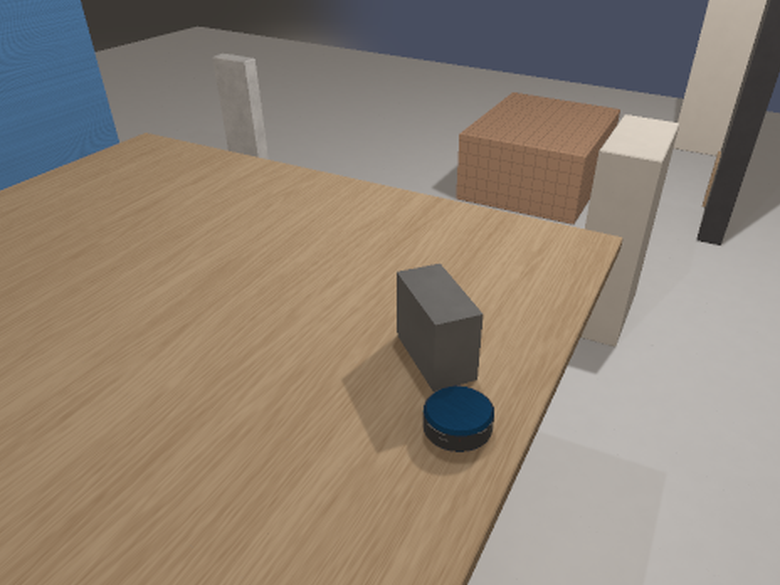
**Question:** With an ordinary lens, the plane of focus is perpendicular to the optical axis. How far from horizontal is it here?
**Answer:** 57°

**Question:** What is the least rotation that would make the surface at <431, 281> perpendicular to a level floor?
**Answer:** 90°

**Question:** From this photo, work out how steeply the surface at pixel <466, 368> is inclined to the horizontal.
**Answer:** 90°

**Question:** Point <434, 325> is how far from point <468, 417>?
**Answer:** 11.8 cm

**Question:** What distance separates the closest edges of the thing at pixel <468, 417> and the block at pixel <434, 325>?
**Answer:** 3.0 cm

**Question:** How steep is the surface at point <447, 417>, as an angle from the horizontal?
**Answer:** 1°

